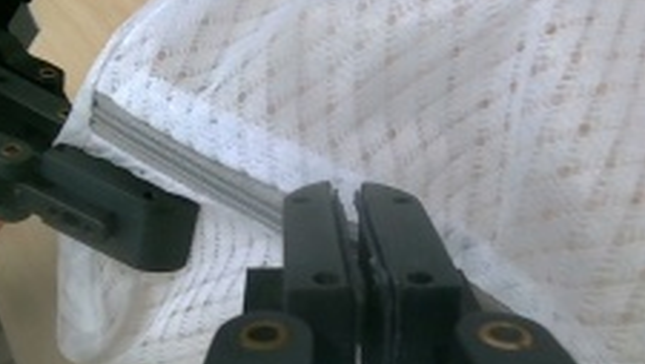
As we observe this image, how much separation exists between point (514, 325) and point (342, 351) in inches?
0.80

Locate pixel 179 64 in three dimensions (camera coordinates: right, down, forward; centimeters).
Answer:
(-3.0, -2.4, 12.7)

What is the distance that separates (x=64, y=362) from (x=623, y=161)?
9.45 inches

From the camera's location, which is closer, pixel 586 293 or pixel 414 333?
pixel 414 333

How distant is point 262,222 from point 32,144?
0.209 feet

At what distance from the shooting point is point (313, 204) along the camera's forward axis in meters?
0.095

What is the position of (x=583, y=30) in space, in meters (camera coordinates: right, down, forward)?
(0.057, -0.033, 0.140)

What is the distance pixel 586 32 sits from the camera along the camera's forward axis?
13.9 cm

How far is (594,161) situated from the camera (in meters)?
0.131

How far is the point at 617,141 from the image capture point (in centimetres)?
13.0

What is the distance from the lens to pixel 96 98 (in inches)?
4.79

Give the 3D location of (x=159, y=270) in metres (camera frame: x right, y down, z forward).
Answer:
(-0.034, 0.019, 0.129)

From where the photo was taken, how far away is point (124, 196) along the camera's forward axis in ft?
0.393

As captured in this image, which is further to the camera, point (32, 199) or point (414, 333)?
point (32, 199)

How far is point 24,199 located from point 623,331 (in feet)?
0.392

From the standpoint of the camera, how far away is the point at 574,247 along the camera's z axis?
129 mm

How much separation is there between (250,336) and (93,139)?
0.071m

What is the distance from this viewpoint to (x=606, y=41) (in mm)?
137

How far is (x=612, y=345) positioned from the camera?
120mm

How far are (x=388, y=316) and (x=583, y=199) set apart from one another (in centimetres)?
7.2
